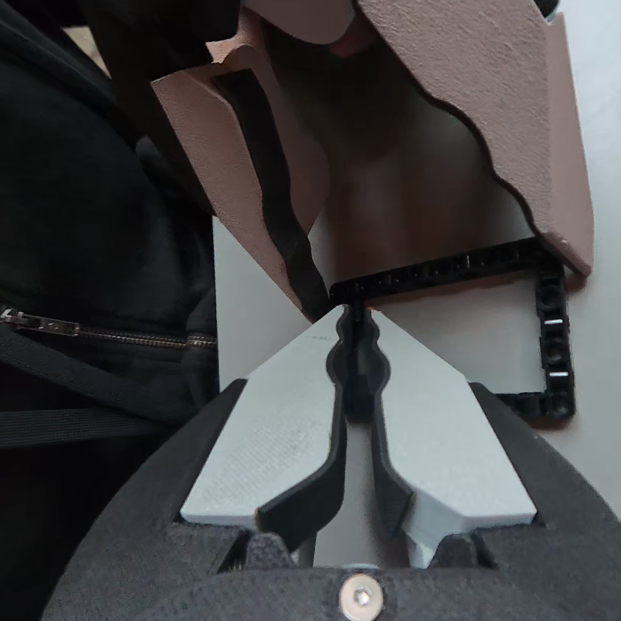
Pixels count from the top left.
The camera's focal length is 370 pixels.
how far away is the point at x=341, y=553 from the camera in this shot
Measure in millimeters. 148 millimeters
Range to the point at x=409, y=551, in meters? 0.126 meters
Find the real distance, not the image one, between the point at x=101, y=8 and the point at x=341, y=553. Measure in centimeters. 19.6 centimeters
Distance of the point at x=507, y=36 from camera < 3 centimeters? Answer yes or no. no
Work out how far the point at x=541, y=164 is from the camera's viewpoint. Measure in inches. 3.2 inches
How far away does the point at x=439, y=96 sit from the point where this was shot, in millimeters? 85 millimeters
